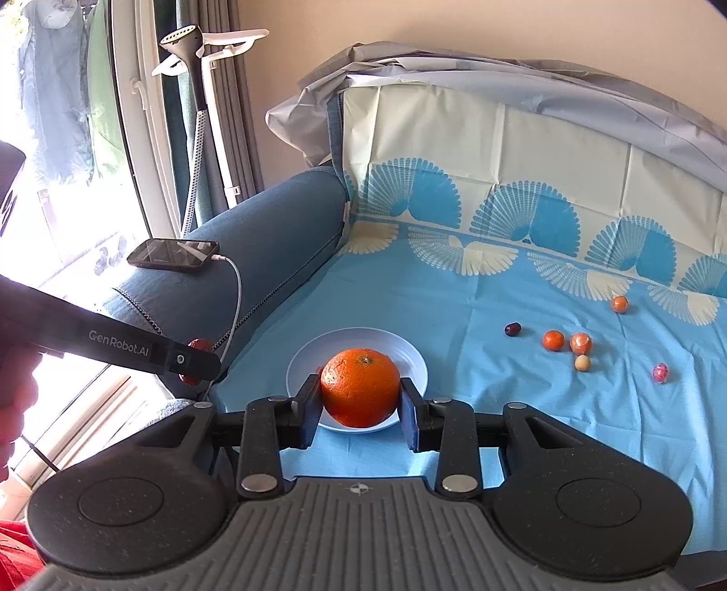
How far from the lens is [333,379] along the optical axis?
129 millimetres

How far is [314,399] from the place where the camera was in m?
0.116

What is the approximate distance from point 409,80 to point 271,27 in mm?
604

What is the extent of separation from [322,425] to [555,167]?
715mm

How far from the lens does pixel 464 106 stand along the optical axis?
26.24 inches

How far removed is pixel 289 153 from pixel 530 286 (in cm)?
91.7

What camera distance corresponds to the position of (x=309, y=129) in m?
0.840

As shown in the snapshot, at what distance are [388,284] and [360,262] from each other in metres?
0.107

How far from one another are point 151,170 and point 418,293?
3.484 ft

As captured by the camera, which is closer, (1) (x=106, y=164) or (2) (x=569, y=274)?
(2) (x=569, y=274)

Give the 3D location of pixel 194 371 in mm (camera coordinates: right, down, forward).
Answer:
(-99, 40, 183)

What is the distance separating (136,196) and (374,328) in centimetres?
106.8

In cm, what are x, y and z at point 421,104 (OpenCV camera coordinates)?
(14.3, -47.5, 70.3)

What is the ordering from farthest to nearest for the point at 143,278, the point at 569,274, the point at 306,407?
the point at 569,274, the point at 143,278, the point at 306,407

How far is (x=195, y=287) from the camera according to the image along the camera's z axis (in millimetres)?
464

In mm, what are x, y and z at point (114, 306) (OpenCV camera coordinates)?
(-353, 3, 395)

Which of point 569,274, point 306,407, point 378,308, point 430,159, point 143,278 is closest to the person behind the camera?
point 306,407

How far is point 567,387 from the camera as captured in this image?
439 millimetres

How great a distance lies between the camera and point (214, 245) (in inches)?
20.10

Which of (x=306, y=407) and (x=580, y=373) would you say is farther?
(x=580, y=373)

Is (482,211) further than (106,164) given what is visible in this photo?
No

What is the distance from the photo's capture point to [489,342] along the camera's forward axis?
0.539m

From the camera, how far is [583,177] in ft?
2.035
